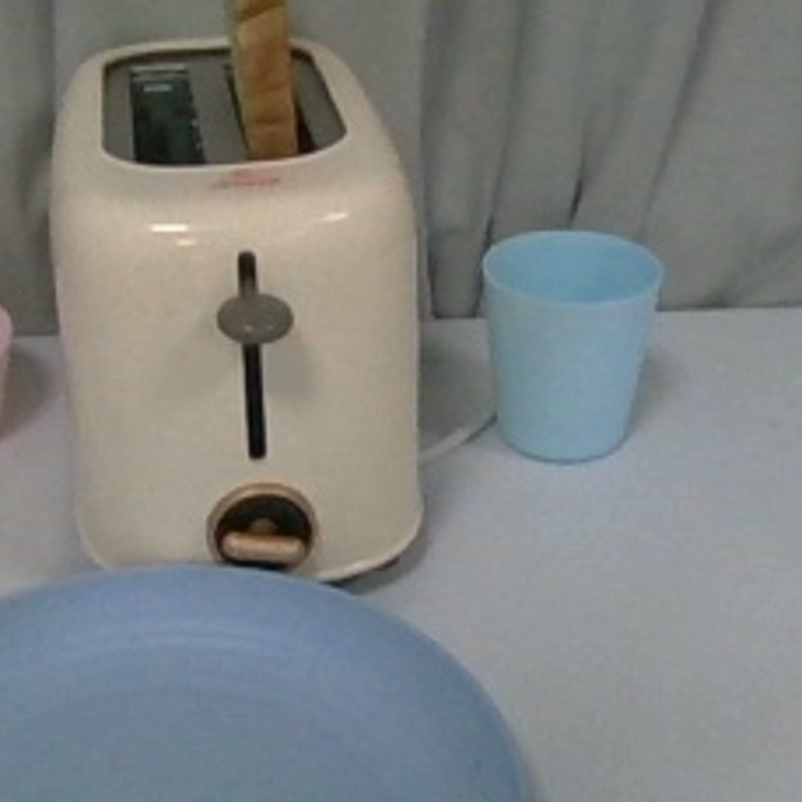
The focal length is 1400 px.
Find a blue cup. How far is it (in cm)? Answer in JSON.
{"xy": [565, 397], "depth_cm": 59.3}
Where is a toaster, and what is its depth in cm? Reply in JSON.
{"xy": [239, 295], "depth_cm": 45.7}
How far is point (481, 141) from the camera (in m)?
0.668
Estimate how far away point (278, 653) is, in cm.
49.1
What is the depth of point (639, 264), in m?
0.612
